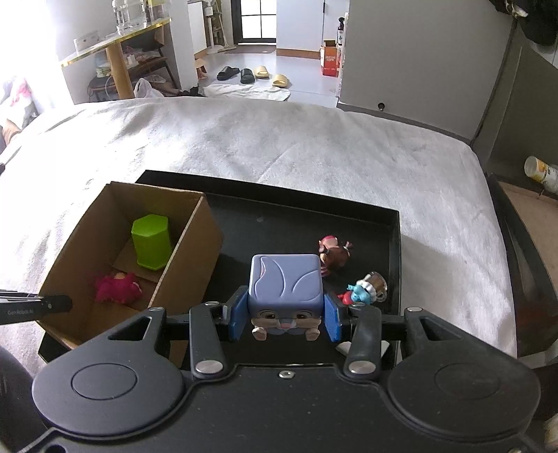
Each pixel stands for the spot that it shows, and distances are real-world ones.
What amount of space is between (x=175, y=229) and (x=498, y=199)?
63.3 centimetres

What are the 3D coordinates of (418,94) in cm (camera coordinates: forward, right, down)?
(128.9, 81.1, -82.9)

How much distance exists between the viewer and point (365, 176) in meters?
0.452

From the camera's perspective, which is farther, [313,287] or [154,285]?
[154,285]

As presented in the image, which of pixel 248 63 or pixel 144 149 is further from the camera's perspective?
pixel 248 63

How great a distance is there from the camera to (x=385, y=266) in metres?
0.333

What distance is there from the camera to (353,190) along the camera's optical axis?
431 mm

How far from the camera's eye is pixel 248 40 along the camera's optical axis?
279.6 centimetres

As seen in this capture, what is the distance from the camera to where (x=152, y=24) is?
26.22 inches

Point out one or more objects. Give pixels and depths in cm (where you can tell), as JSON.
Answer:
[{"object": "can", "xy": [540, 171]}, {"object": "brown figurine", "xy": [333, 256], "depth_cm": 31.2}, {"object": "table", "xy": [115, 44]}, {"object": "lavender cube-shaped rabbit toy", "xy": [285, 282], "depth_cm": 13.2}, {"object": "black tray", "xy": [296, 222], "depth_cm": 37.6}, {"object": "white fleece blanket", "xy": [279, 139], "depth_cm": 52.9}]

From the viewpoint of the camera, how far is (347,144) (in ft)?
1.687

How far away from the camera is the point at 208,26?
2392mm

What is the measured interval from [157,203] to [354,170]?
34.3 cm

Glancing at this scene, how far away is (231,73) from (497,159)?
2148 mm

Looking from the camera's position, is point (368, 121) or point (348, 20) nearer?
point (368, 121)

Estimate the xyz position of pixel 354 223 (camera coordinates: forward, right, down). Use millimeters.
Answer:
(376, 101, -8)

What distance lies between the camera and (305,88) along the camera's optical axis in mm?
1827

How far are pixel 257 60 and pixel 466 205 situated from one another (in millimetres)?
2660
